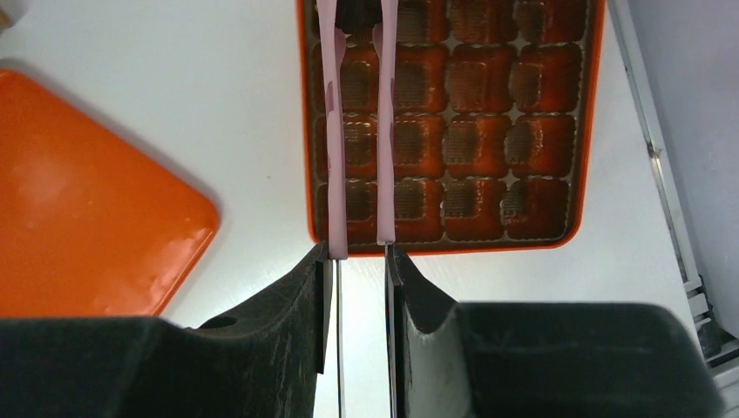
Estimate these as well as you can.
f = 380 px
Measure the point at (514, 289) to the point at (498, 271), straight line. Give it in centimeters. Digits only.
2.3
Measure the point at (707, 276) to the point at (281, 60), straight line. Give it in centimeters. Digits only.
43.4
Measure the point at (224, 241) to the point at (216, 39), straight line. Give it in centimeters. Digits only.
14.9
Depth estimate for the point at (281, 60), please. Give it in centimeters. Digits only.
27.1
